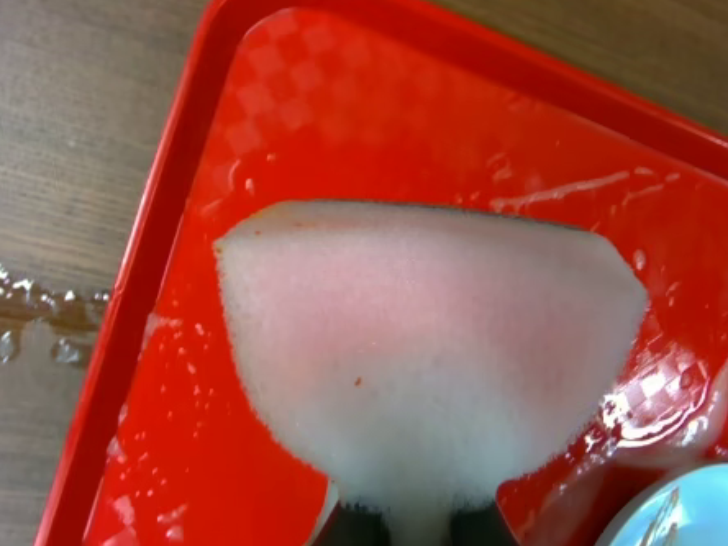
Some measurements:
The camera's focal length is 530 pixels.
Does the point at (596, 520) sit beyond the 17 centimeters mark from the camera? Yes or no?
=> yes
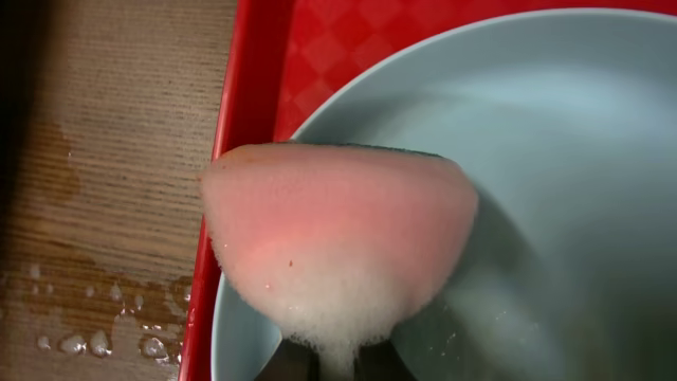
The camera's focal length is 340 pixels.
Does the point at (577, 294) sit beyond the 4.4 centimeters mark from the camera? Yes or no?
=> yes
